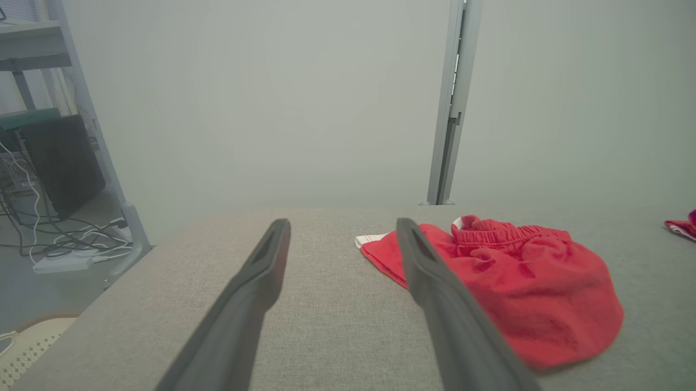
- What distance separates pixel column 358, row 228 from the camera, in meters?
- That's 0.408 m.
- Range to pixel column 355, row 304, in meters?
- Close to 0.263 m.
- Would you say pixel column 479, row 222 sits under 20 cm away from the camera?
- No.
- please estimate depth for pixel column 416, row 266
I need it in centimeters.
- It's about 8.1 cm away.
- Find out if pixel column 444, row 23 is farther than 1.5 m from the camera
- No.
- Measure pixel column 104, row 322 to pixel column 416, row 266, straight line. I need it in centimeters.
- Roughly 33.9 cm in a straight line.
